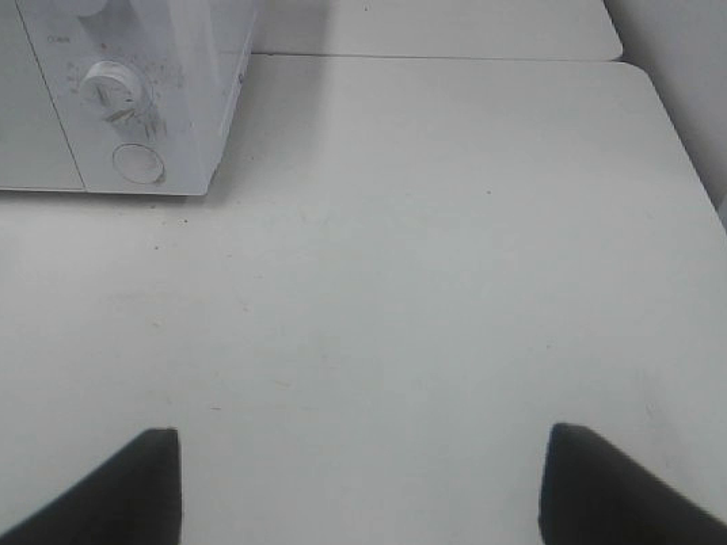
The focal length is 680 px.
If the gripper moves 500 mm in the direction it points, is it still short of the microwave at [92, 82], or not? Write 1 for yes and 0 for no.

0

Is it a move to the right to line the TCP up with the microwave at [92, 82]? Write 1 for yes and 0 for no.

0

